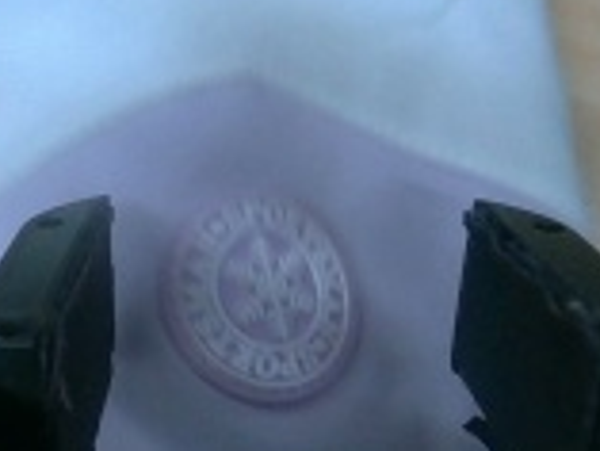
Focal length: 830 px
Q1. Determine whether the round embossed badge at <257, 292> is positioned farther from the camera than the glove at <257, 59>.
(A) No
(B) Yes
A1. (A)

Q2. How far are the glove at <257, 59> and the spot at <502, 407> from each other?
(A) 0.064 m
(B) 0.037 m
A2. (A)

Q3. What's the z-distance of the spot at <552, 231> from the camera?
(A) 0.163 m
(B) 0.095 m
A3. (B)

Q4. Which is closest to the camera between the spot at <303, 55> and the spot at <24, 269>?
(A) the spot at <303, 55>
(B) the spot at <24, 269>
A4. (B)

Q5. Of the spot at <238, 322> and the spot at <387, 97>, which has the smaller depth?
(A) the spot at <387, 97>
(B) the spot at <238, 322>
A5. (B)

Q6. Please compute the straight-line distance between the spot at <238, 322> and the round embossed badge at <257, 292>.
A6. 0.004 m

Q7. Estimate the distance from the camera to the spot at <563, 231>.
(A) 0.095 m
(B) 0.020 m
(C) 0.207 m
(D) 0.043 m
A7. (A)

